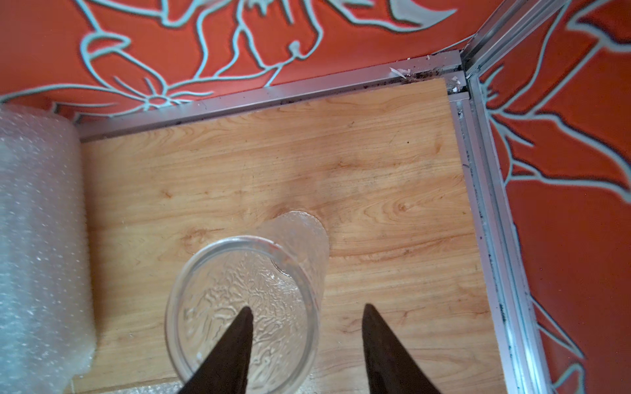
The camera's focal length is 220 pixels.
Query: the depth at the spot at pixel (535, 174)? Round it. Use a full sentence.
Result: The spot at pixel (535, 174) lies at roughly 27 centimeters from the camera.
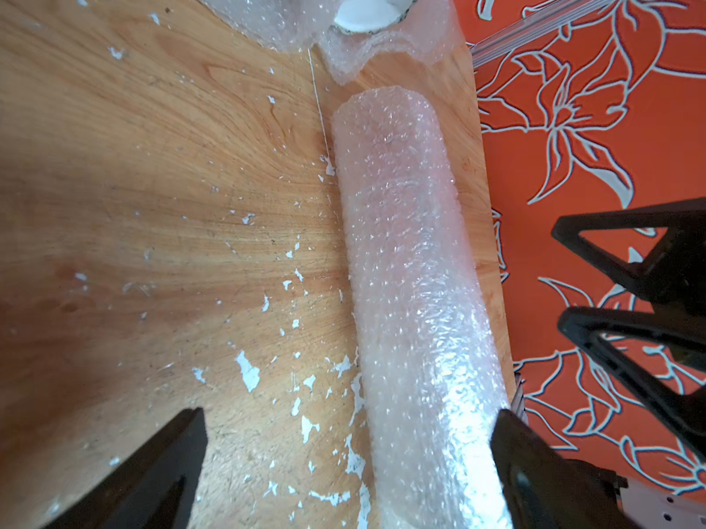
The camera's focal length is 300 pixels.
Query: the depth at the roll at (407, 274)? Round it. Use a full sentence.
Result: The roll at (407, 274) lies at roughly 19 centimeters from the camera.
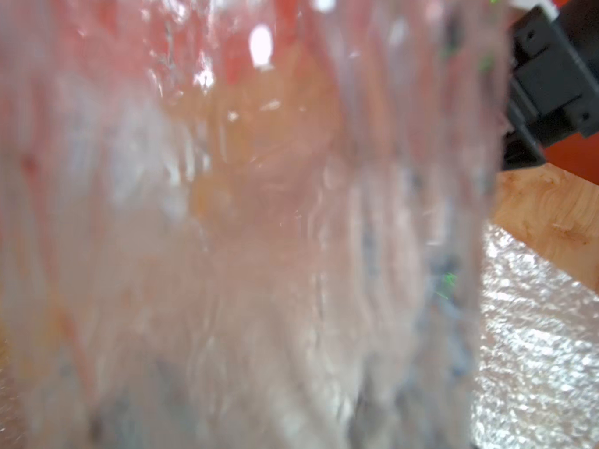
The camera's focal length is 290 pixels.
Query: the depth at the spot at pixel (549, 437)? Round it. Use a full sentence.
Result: The spot at pixel (549, 437) lies at roughly 23 centimeters from the camera.
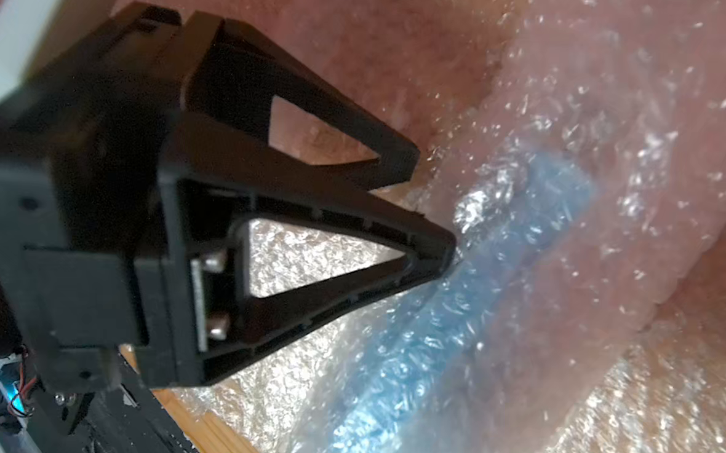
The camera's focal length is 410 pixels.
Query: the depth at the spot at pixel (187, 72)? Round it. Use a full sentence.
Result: The spot at pixel (187, 72) lies at roughly 13 centimeters from the camera.
